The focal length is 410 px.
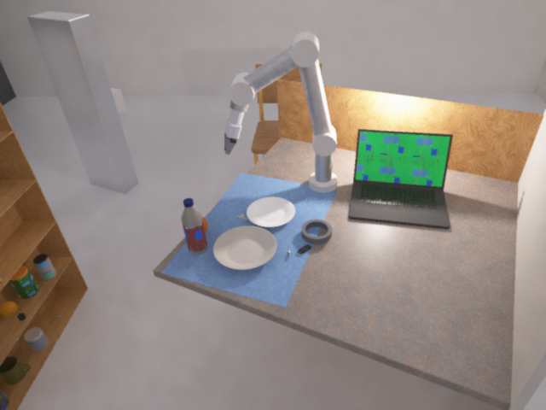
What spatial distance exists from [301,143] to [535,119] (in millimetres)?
895

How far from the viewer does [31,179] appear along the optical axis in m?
1.828

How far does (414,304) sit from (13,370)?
1.730 metres

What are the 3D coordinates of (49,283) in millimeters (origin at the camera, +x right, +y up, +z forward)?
(-1085, -379, 1980)

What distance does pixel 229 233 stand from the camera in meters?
1.349

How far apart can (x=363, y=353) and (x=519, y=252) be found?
57.7 cm

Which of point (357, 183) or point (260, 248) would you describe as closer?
point (260, 248)

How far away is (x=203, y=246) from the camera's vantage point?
129.4 centimetres

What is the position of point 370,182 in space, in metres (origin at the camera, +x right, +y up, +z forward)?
(0.374, 0.086, 1.559)

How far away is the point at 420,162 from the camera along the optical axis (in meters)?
1.495

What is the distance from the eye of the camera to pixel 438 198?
1.463m

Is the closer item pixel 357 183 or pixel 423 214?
pixel 423 214

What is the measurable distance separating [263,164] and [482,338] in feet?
3.404

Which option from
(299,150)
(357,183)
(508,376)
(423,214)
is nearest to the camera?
(508,376)

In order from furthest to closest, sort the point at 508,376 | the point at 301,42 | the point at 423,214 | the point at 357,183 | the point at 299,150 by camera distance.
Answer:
1. the point at 299,150
2. the point at 357,183
3. the point at 423,214
4. the point at 301,42
5. the point at 508,376

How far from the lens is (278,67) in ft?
4.244

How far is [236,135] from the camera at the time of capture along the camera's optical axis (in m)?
1.459

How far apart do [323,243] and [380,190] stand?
1.180 feet

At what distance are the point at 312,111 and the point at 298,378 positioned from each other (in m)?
1.160

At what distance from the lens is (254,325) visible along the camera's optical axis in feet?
6.662

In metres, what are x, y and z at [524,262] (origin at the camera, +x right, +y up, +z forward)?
(0.683, -0.156, 1.107)

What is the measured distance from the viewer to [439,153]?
1470mm

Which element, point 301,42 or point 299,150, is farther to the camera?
point 299,150
